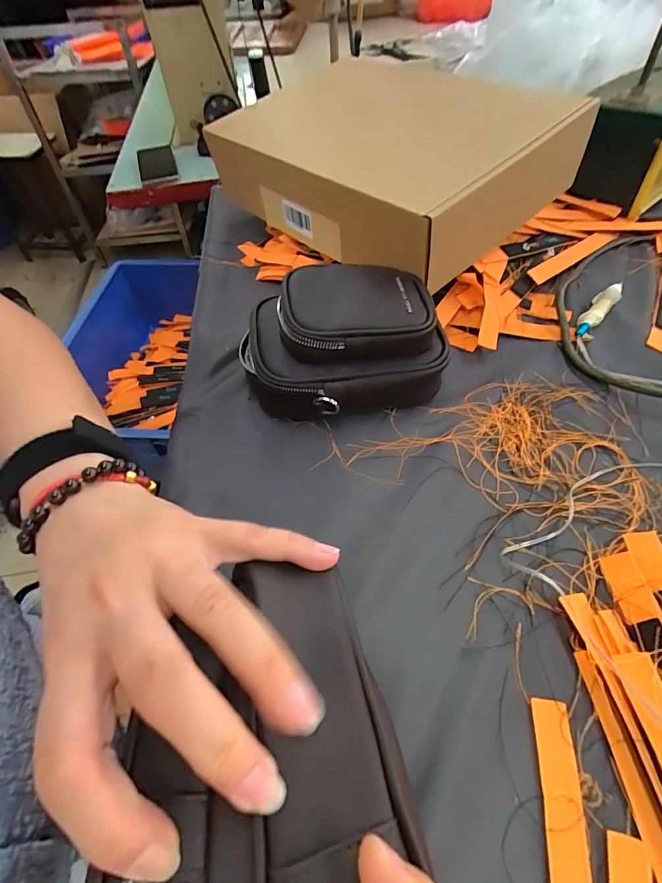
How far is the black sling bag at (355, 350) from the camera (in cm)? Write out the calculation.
Endpoints: (238, 346), (448, 346)
Physical size ≈ 19.3 cm
Size in pixels = 448 - 238 = 210 px
Focal length ≈ 410 px
Distance = focal length · physical size / size in pixels = 410 · 19.3 / 210 = 37.7 cm
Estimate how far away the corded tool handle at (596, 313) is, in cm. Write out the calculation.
Endpoints: (620, 282), (576, 337)
Physical size ≈ 7.8 cm
Size in pixels = √((620 - 576)² + (337 - 282)²) = 70 px
Distance = focal length · physical size / size in pixels = 410 · 7.8 / 70 = 45.7 cm
